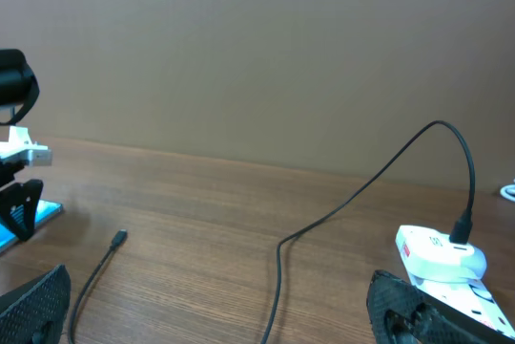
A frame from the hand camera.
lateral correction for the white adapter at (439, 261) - right
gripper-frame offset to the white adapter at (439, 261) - 21.8 cm right, 13.7 cm down and 17.0 cm forward
